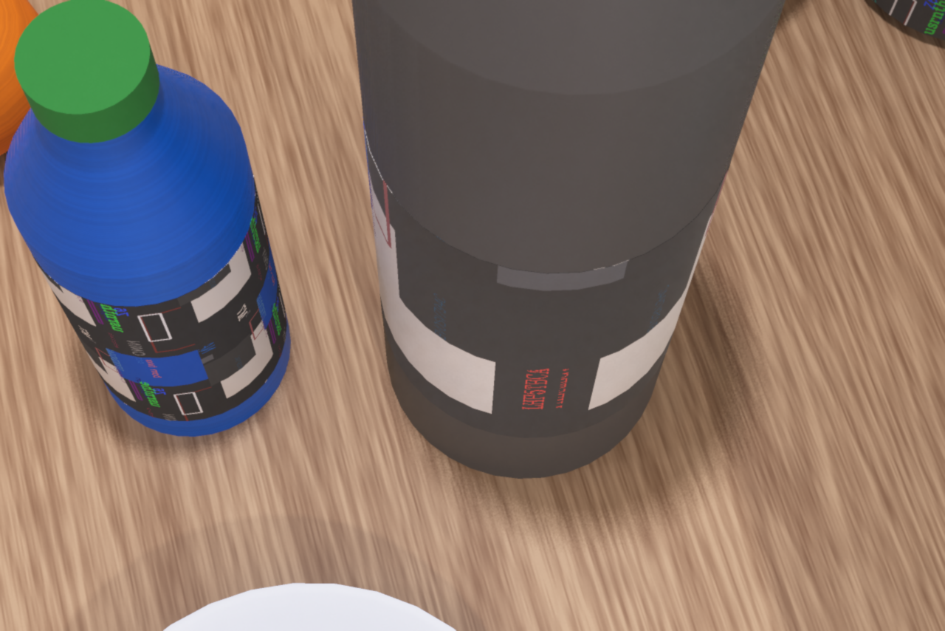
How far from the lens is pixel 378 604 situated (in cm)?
47.0

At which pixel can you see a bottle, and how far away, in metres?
(145, 222), 0.386 metres

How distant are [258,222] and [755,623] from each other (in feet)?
0.63

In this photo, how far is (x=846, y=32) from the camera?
1.862 ft

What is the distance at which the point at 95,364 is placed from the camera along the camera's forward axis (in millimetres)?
477

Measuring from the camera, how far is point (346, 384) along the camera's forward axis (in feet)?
1.69

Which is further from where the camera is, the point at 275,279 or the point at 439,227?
the point at 275,279

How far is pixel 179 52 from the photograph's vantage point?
0.56 meters

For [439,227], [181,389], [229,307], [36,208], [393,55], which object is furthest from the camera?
[181,389]

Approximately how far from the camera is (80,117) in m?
0.35

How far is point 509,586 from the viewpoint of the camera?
489 mm

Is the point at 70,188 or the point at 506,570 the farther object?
the point at 506,570

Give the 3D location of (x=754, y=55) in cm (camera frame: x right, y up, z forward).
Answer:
(5.4, 5.0, 30.8)

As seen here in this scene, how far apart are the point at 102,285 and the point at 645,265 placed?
0.443 ft

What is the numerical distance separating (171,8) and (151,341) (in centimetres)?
17.9

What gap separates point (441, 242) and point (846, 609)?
20.2 centimetres

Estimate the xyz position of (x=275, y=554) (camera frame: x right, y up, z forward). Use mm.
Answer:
(-60, -73, 492)

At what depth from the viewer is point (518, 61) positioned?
11.24 inches
